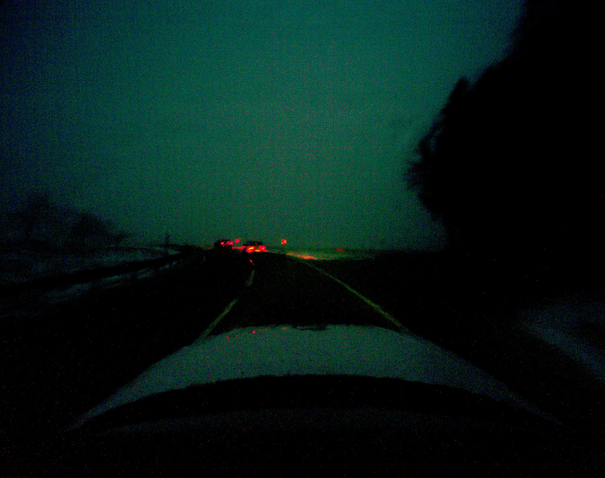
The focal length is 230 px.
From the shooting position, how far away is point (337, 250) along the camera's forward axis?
22.1 m

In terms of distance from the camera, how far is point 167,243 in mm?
11513

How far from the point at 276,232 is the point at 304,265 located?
38.8 feet

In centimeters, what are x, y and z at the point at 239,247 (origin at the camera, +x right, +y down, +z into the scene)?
(-1162, 163, 3930)

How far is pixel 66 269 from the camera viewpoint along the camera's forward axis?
14.2 meters

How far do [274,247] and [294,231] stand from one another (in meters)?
2.91

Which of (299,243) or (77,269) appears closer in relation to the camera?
(77,269)

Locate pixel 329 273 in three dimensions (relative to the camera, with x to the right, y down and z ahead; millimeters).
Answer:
(1026, 1601, 10334)

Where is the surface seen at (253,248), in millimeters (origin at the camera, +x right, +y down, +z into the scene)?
(-5034, 1002, 21512)

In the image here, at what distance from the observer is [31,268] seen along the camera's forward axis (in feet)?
45.9

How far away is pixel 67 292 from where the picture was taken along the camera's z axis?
896 cm

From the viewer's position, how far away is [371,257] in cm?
2221

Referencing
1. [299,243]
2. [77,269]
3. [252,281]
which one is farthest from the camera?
[299,243]

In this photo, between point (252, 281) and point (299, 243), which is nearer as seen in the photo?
point (252, 281)

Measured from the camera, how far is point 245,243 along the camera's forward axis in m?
35.0

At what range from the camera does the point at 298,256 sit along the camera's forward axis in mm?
20207

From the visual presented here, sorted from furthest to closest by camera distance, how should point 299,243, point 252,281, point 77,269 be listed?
point 299,243
point 77,269
point 252,281

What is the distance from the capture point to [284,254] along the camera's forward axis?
2244cm

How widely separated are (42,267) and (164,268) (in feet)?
34.0

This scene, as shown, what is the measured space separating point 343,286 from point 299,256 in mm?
12364

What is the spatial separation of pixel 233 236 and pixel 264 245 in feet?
62.3

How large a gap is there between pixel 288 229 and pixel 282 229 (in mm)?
716
